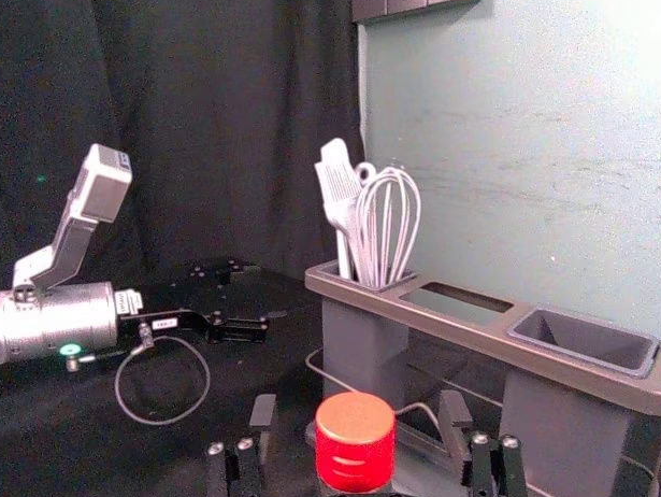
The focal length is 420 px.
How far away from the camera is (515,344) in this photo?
22.3cm

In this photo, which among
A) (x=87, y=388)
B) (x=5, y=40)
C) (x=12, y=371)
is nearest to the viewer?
(x=87, y=388)

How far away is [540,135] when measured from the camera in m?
0.714

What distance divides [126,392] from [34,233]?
39.6cm

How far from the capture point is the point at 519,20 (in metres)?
0.695

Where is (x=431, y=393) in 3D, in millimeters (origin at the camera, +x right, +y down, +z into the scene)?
(109, 156, 453)

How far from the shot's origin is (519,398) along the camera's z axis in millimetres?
238

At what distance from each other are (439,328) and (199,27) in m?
0.728

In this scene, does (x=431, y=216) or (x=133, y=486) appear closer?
(x=133, y=486)

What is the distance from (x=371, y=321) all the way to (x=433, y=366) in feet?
0.764

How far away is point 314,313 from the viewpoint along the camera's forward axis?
64.2cm

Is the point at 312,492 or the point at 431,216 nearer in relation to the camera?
the point at 312,492

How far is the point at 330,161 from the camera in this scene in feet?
1.028

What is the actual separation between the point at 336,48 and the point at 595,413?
0.839 metres

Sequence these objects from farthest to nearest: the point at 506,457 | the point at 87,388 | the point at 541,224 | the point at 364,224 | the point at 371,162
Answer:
the point at 371,162 → the point at 541,224 → the point at 87,388 → the point at 364,224 → the point at 506,457

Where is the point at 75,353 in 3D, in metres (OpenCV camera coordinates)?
(-0.210, 0.086, 0.344)

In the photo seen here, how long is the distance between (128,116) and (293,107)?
32.0 cm

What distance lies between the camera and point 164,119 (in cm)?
75.9

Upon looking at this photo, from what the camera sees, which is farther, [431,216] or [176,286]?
[431,216]

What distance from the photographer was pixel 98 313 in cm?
33.9

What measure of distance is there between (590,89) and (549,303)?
36.5cm

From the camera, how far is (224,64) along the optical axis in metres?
0.788

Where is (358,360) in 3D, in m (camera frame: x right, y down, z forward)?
(0.021, 0.086, 0.324)
